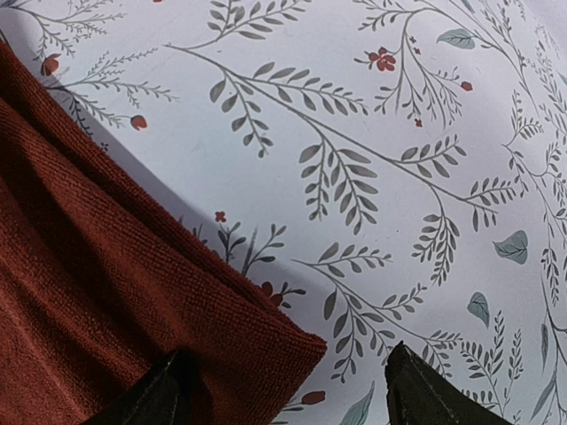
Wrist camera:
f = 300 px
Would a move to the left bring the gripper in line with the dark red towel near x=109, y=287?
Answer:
Yes
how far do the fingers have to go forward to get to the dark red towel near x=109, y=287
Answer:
Roughly 0.006 metres.
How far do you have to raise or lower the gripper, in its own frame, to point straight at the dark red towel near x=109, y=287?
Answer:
Up by 0.027 metres.
